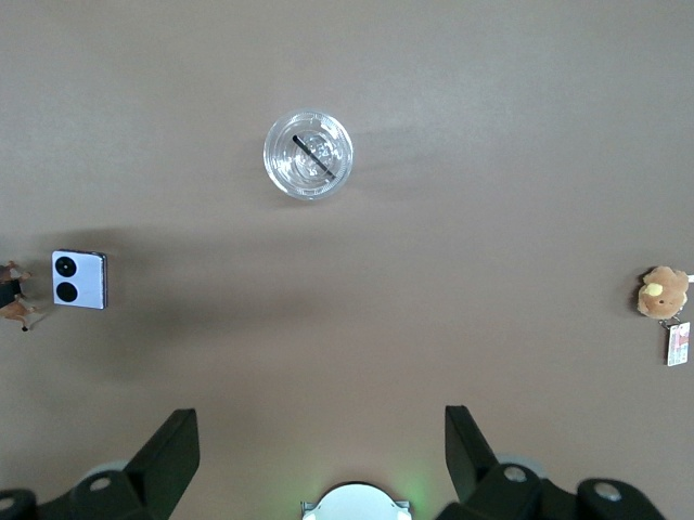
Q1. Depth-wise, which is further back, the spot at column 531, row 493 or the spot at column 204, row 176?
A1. the spot at column 204, row 176

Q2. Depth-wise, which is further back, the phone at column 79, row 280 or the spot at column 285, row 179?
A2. the phone at column 79, row 280

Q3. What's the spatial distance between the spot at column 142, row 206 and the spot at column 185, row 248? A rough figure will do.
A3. 9 cm

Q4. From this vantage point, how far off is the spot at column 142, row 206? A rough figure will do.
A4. 62 cm

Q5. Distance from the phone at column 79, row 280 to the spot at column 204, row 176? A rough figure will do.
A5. 25 cm

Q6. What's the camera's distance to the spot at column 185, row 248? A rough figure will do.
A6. 63 cm

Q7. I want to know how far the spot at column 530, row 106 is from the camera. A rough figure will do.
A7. 58 cm

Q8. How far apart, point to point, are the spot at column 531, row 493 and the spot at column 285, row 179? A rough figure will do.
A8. 42 cm

